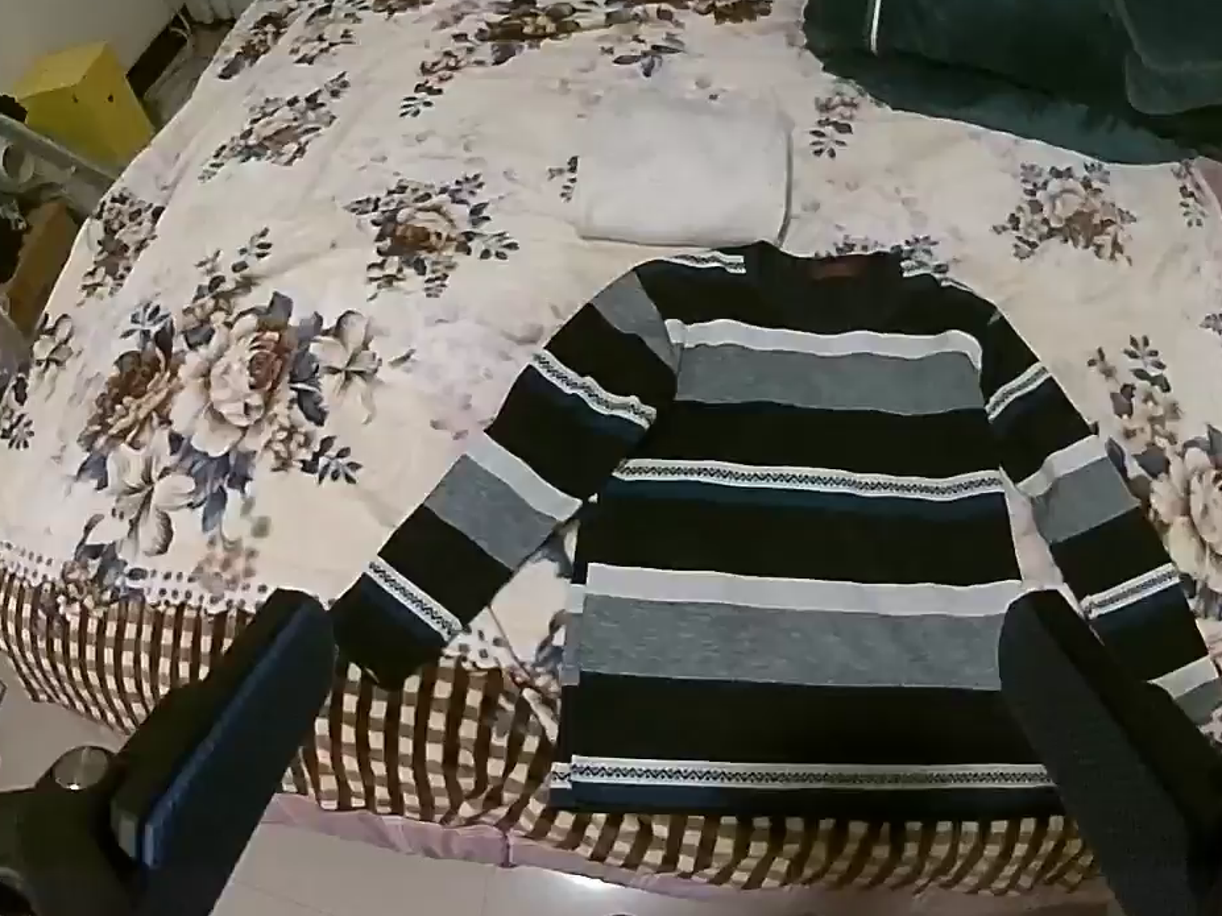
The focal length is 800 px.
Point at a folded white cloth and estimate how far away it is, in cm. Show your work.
Location: (684, 178)
Opposite edges: (576, 161), (791, 177)
Size in the image = √((791 − 576)² + (177 − 161)²) = 216 px
Physical size ≈ 25.0 cm
Distance from the camera = focal length × physical size / size in the image = 800 × 25.0 / 216 = 92.6 cm
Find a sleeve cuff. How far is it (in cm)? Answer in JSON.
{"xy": [407, 620], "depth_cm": 65.8}
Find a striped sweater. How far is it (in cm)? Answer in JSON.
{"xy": [790, 521], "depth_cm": 72.2}
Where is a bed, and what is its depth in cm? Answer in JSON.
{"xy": [394, 125], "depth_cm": 103.5}
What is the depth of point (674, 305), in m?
0.85
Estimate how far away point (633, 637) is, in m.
0.66
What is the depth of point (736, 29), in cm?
112.2
